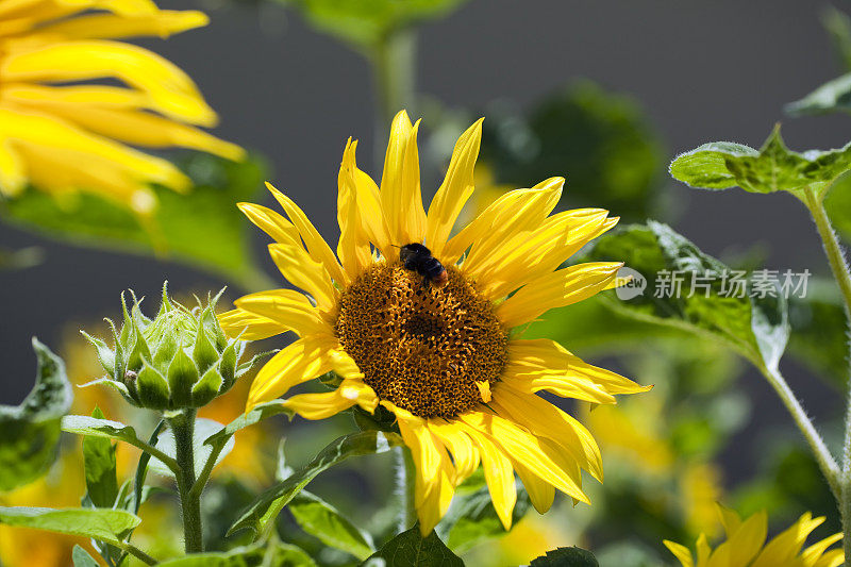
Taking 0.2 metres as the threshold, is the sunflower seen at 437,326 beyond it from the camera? yes
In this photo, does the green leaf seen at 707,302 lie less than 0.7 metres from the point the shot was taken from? yes
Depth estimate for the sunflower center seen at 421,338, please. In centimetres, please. approximately 37.3 centimetres
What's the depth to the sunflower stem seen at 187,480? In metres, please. approximately 0.335 metres
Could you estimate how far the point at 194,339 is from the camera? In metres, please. approximately 0.335 metres
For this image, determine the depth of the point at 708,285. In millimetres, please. approximately 414 millimetres
